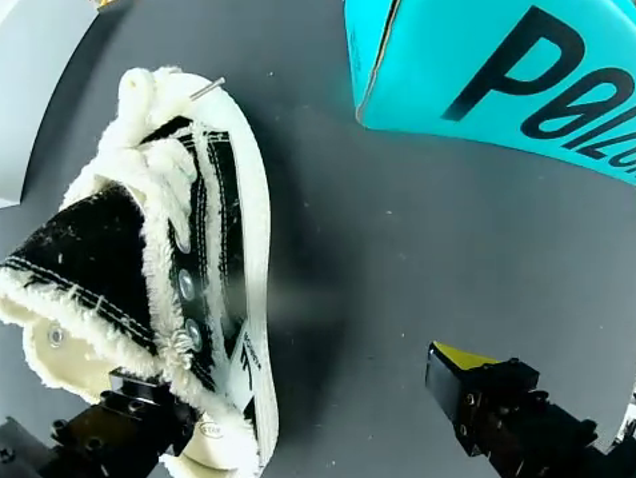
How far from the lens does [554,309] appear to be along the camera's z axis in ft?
0.541

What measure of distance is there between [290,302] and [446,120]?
15.1cm

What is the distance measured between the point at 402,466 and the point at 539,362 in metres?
0.138

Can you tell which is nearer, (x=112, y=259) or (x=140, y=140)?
(x=112, y=259)

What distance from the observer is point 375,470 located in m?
0.151

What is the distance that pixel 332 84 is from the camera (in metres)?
0.183

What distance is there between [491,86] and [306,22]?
0.169 metres

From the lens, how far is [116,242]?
0.073m

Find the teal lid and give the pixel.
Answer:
[526, 42]

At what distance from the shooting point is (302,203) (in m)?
0.173

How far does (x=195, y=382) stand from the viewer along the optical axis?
7.4 cm

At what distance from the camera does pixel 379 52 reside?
4.26 inches

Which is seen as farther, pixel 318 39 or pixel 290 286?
pixel 318 39

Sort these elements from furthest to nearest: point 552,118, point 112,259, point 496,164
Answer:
point 496,164, point 552,118, point 112,259

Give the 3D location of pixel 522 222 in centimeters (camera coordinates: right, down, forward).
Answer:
(15.4, -1.4, 17.3)

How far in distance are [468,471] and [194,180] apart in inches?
11.19

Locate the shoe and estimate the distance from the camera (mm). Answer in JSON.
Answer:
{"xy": [186, 269], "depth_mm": 90}

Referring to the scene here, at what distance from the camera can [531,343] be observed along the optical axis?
162 millimetres

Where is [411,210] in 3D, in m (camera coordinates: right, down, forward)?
(0.059, -0.019, 0.173)
